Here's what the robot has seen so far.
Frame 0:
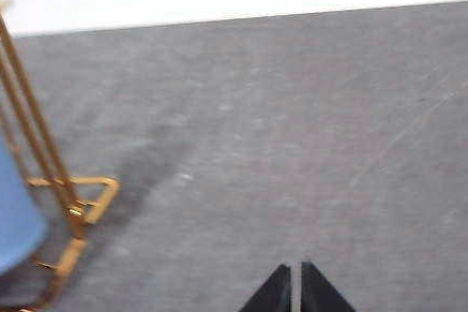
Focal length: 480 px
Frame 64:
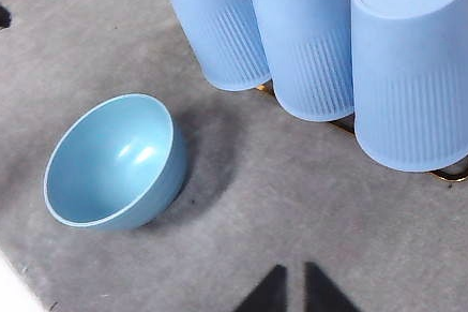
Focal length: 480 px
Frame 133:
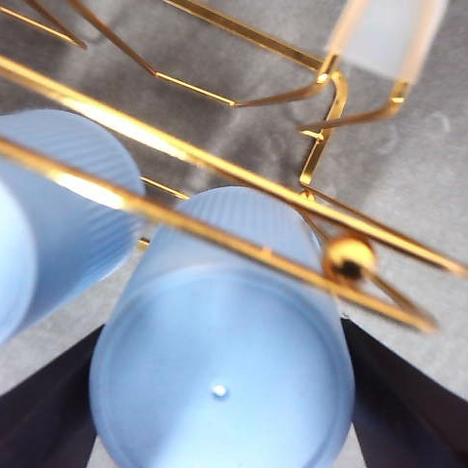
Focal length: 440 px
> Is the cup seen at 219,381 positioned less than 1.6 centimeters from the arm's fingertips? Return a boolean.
False
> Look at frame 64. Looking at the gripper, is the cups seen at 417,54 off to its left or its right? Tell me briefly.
Right, as far as I can tell.
